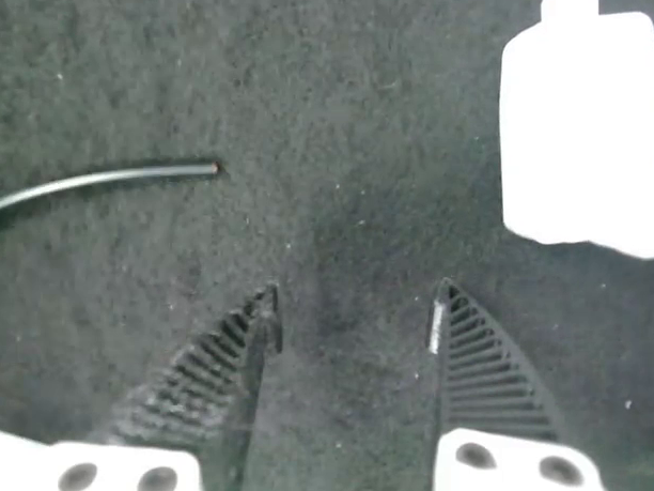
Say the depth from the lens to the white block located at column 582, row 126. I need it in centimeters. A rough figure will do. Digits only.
11
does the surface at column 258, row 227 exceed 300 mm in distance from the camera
no
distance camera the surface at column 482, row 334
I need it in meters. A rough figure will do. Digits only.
0.11
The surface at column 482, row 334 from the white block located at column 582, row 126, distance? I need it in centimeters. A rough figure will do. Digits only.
5
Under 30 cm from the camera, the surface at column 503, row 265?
yes
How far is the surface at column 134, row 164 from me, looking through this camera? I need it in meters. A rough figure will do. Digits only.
0.13
